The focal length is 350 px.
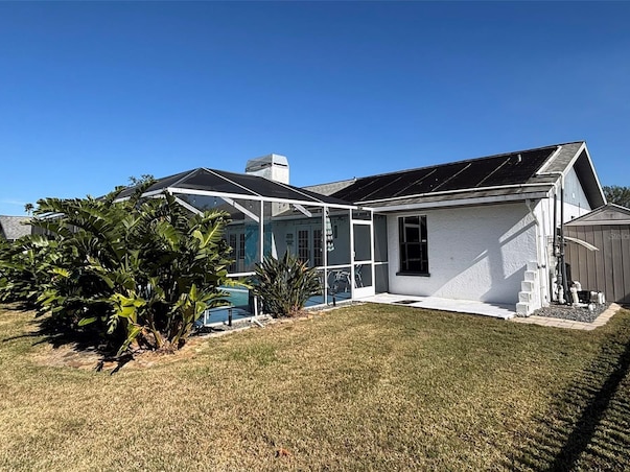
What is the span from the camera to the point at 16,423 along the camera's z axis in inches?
142

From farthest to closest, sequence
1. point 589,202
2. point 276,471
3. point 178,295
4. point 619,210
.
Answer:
point 589,202, point 619,210, point 178,295, point 276,471

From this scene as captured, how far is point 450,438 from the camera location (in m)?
3.27

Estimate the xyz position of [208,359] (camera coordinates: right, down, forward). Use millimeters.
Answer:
(-1723, 2002, 5671)

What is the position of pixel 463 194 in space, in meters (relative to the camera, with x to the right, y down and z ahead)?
(4.49, -1.25, 10.65)

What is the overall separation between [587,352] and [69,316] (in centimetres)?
1033

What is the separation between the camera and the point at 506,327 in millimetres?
7620

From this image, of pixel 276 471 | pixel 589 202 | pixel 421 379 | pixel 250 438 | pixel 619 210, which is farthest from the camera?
pixel 589 202

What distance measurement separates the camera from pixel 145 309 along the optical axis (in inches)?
226

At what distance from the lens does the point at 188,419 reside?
12.1 feet

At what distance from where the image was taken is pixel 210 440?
327 cm

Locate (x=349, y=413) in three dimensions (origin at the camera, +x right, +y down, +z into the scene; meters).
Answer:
(0.37, 1.91, 3.80)

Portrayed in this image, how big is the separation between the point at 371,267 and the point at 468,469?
9.50 meters

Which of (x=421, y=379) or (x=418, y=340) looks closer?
(x=421, y=379)

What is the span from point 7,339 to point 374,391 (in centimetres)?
758

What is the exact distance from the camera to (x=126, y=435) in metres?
3.35

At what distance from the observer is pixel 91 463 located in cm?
291

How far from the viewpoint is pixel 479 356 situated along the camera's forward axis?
5692 millimetres

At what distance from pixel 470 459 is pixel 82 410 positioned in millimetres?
3991

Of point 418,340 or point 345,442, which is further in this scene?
point 418,340

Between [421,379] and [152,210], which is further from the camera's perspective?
[152,210]

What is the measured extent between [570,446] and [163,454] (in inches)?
140

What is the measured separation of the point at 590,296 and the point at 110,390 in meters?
12.1
